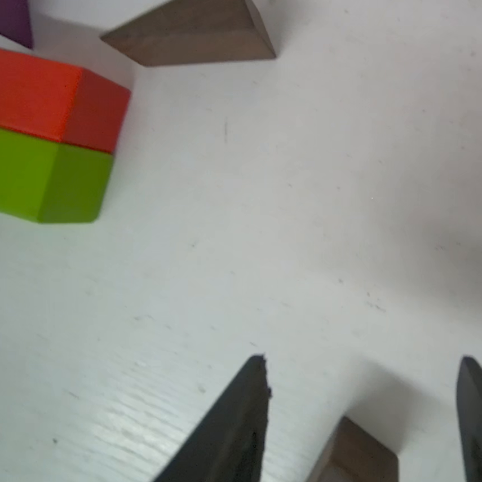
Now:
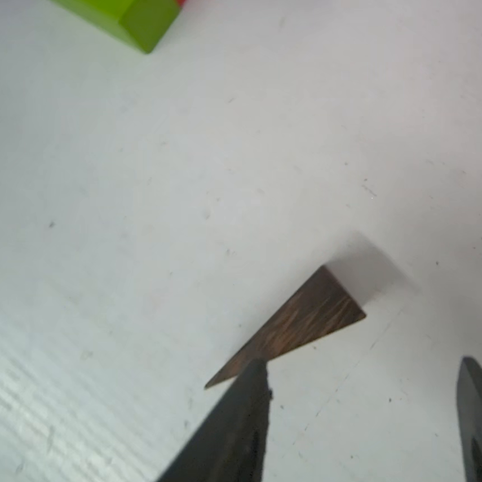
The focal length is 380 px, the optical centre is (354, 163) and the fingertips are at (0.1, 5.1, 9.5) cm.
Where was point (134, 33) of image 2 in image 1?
[64, 216]
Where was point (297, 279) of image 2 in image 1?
[318, 438]
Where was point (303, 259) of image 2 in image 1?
[318, 413]
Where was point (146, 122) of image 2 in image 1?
[113, 300]
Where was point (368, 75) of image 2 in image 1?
[339, 159]
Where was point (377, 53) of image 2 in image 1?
[343, 127]
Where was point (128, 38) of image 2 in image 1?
[60, 223]
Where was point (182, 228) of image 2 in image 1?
[181, 411]
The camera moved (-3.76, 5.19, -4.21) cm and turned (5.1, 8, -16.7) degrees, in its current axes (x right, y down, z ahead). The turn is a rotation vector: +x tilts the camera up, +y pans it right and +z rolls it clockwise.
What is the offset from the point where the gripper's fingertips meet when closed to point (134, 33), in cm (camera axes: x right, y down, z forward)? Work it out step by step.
In image 1: (64, 216)
Lens distortion: small
With the camera's turn undone = (64, 216) rotated by (-5.1, -8, 16.7) degrees = (-42, 153)
Shift in x = -42 - 134 = -176 px
Pixels from centre = -42 - 354 = -396 px
Depth = (focal length * move right - pixels from centre * move ahead) / shift = (380 * (-3.76) - (-396) * (-4.21)) / (-176) = (-1428.8 - 1667.16) / (-176) = -3095.96 / (-176) = 17.6 cm
Right of the camera: about -10.2 cm
Down from the camera: about -5.6 cm
From the fingertips = (right, down, depth) - fingertips = (-10.2, -5.6, 17.6) - (0.1, 5.1, 9.5) = (-10.3, -10.7, 8.1) cm
Between the fingers? no
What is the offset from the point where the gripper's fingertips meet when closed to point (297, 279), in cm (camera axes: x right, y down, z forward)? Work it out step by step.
In image 1: (318, 438)
Lens distortion: small
With the camera's turn undone = (318, 438) rotated by (-5.1, -8, 16.7) degrees = (167, 472)
Shift in y = 472 - 279 = 193 px
Pixels from centre = 472 - 163 = 309 px
Depth = (focal length * move down - pixels from centre * move ahead) / shift = (380 * 5.19 - 309 * (-4.21)) / 193 = (1972.2 - (-1300.89)) / 193 = 3273.09 / 193 = 17.0 cm
Right of the camera: about -2.5 cm
Down from the camera: about 4.8 cm
From the fingertips = (right, down, depth) - fingertips = (-2.5, 4.8, 17.0) - (0.1, 5.1, 9.5) = (-2.6, -0.3, 7.5) cm
Between the fingers? no
